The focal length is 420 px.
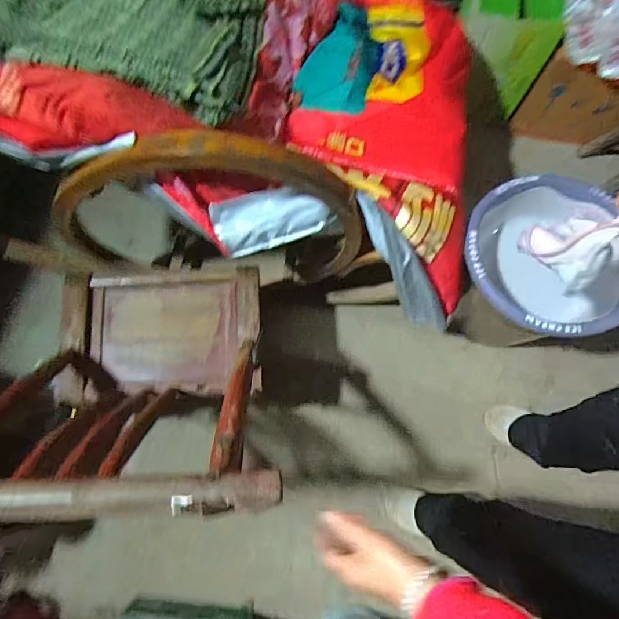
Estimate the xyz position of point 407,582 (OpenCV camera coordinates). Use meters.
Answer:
(0.083, 0.232, 0.353)

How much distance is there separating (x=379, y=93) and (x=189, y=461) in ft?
3.419

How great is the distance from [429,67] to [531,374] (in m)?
0.794

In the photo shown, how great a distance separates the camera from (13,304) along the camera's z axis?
43.25 inches

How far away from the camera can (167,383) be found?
2.603ft

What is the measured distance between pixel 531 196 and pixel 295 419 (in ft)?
2.386

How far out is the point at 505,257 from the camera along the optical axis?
958 millimetres

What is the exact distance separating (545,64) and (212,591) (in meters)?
1.506

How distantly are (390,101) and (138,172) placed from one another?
490 mm

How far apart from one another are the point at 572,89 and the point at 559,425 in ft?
2.923

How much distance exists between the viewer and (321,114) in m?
0.853

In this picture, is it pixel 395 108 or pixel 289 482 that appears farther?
pixel 289 482

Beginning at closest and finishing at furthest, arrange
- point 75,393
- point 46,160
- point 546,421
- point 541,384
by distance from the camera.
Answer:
point 46,160
point 75,393
point 546,421
point 541,384

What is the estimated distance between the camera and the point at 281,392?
3.559 ft

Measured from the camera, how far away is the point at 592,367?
3.535ft

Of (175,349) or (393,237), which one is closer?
(393,237)

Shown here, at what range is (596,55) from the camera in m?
1.042

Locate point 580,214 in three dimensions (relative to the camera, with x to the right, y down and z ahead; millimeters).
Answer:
(573, -202, 880)

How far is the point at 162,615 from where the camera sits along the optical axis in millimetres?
819

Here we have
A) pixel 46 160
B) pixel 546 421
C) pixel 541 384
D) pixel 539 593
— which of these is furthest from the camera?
pixel 541 384

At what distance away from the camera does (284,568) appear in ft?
3.133

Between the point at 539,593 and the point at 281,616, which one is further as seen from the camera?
the point at 281,616

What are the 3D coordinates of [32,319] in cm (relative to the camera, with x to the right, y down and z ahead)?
(-74.9, 2.6, 112.3)
